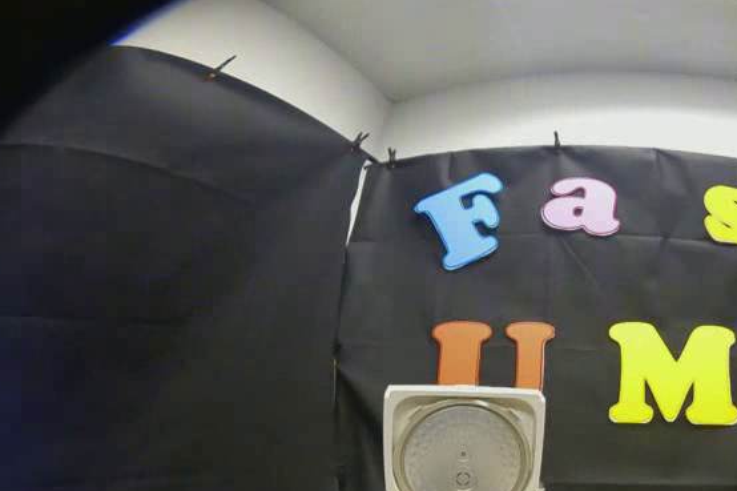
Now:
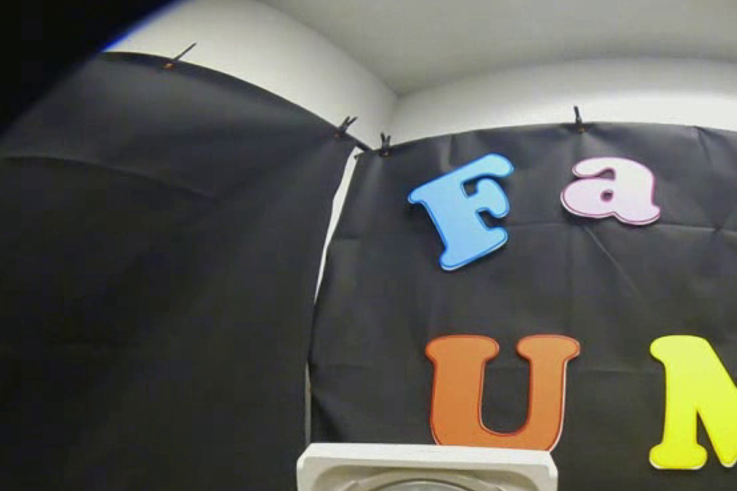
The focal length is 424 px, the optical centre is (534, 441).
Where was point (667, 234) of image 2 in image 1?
[624, 243]
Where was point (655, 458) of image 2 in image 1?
[613, 414]
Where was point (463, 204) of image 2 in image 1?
[461, 215]
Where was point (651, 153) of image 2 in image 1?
[615, 174]
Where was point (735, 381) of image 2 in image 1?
[675, 356]
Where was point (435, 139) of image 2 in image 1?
[436, 155]
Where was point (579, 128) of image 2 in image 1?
[557, 150]
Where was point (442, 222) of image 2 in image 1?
[444, 230]
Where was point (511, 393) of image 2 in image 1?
[501, 366]
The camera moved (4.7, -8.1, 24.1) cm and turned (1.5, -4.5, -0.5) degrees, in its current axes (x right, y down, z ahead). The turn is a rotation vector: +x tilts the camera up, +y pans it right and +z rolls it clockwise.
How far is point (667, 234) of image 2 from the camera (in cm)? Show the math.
Match in image 1: (624, 243)
Lens distortion: too large to triangulate
Depth by eye ≈ 79.3 cm
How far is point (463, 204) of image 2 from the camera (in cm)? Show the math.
Match in image 1: (461, 215)
Lens distortion: too large to triangulate
Depth by eye ≈ 86.4 cm
